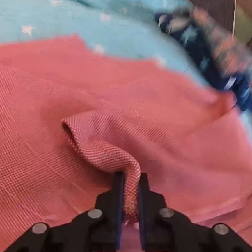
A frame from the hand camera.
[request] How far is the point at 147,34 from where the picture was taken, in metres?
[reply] The camera sees the point at 147,34 at a depth of 0.285 m.
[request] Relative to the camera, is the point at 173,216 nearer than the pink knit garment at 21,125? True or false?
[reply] True
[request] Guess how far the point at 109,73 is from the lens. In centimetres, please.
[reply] The estimated depth of the point at 109,73 from the camera is 16.8 cm.
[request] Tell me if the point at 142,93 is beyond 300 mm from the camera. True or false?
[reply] False
